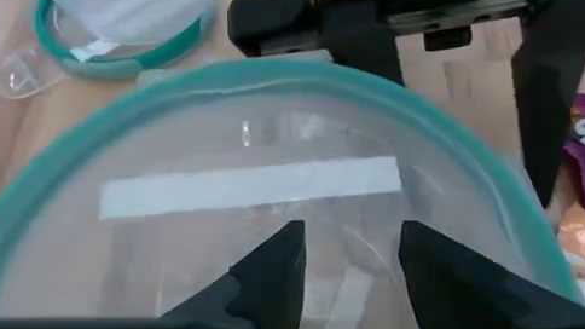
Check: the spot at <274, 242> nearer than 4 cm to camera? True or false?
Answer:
False.
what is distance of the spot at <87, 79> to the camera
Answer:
Looks like 22.8 cm.
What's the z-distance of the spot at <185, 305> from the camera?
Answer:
Around 6.3 cm.
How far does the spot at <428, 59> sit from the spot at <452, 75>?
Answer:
Looks like 1.8 cm.
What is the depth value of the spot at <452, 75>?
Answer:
The spot at <452, 75> sits about 23.0 cm away.
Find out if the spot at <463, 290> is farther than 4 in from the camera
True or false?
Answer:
False.
